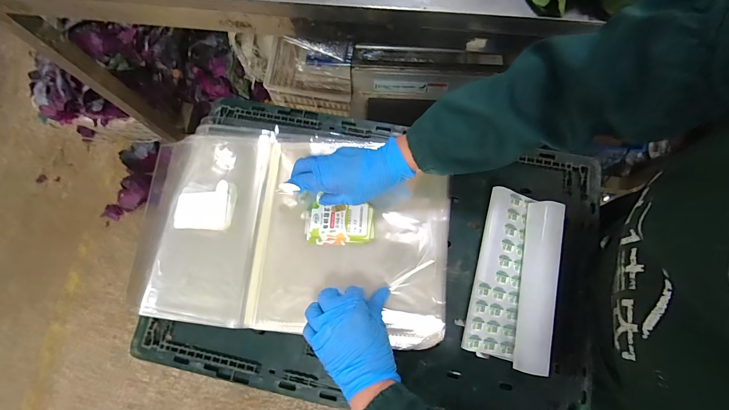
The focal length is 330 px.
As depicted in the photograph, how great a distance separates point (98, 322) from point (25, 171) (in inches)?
29.64

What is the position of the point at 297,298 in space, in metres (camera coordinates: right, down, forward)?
(-0.089, 0.125, 0.436)

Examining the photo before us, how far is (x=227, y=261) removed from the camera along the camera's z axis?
0.445m

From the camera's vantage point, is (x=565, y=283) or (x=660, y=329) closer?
(x=660, y=329)

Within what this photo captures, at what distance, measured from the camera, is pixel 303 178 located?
0.402 meters

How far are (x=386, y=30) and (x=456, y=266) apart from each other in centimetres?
42.9

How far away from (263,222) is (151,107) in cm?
93.6

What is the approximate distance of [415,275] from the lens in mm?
433

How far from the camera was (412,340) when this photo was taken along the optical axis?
410 mm

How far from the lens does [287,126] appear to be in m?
0.501

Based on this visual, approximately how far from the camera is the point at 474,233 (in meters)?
0.454

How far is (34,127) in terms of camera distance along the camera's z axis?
1435 mm

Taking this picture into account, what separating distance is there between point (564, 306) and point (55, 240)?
1.786 meters

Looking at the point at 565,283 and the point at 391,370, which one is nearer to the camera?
the point at 391,370

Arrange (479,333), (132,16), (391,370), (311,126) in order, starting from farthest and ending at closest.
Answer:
(132,16)
(311,126)
(479,333)
(391,370)

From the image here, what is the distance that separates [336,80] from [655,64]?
1174 millimetres

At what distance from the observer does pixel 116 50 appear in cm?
112.0

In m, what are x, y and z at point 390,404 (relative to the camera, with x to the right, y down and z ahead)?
(0.025, 0.192, 0.314)

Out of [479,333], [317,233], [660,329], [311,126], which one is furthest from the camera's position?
[311,126]

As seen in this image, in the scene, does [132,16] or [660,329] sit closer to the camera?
[660,329]

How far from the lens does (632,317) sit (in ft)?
0.908

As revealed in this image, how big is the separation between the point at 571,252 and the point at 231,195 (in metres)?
0.485

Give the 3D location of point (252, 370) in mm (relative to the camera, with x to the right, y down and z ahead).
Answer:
(-147, 216, 428)
